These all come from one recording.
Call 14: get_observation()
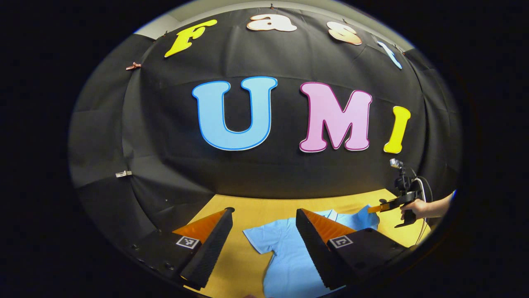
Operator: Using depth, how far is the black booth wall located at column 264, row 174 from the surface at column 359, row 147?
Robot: 0.431 m.
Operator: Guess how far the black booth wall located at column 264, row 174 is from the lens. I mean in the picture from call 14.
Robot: 0.528 m.
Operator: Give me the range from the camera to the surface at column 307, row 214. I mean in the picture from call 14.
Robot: 0.121 m.
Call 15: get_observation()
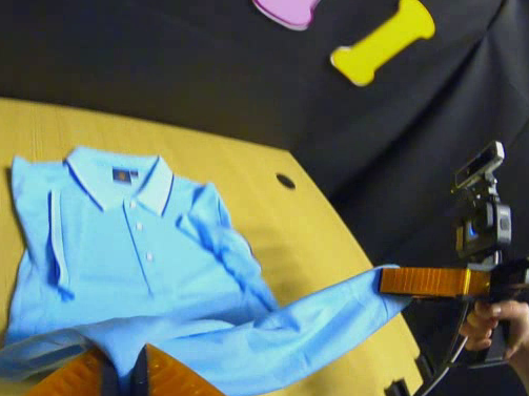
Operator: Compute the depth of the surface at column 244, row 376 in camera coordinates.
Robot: 0.168 m.
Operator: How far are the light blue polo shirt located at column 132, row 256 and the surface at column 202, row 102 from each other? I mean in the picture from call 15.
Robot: 0.359 m.
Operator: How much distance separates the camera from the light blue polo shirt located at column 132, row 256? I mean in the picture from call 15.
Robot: 0.358 m.
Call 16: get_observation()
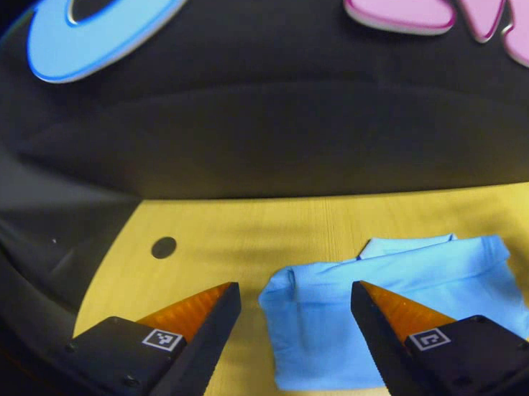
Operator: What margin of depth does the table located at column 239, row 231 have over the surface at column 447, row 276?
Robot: 0.179 m.
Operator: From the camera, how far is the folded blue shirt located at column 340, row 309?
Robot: 0.256 m.
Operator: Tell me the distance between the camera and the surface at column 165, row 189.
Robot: 0.446 m.
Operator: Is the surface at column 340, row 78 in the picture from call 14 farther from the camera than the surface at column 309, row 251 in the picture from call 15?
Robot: No.
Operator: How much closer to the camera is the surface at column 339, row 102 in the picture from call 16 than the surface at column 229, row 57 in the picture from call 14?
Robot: 0.148 m.
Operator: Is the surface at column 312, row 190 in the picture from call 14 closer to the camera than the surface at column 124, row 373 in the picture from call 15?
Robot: No.
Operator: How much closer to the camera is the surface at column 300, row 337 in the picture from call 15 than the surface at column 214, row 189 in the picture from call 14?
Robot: 0.382 m.
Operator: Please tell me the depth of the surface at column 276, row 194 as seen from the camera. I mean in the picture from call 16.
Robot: 0.431 m.
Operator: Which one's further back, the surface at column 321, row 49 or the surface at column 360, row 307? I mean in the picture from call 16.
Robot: The surface at column 321, row 49.
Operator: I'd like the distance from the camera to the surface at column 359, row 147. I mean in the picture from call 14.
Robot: 0.454 m.
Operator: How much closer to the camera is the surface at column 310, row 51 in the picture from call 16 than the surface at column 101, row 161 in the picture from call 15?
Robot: 0.279 m.
